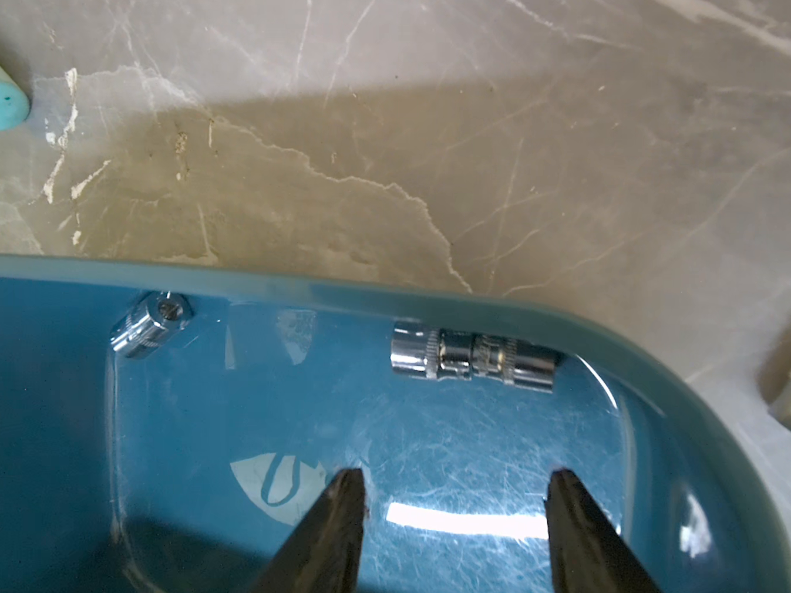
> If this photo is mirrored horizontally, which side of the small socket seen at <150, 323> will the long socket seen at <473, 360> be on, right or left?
left
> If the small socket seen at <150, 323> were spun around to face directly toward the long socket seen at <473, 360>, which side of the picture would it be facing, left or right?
right
